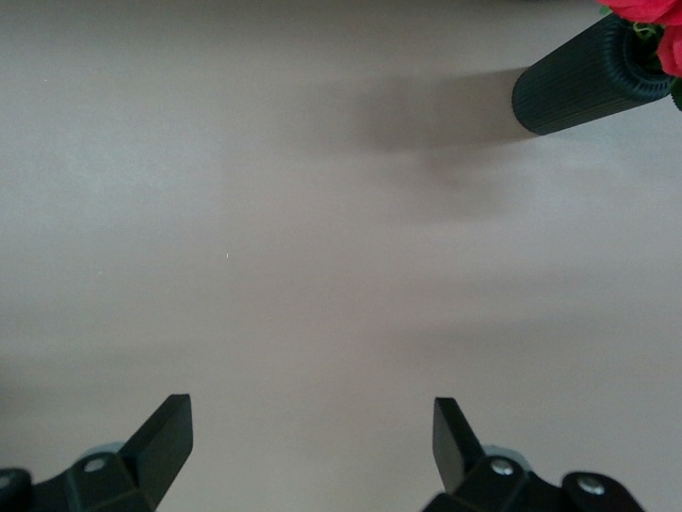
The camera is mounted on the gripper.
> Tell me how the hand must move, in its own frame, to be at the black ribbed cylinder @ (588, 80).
right 0.264 m, then up 0.210 m, then forward 0.278 m
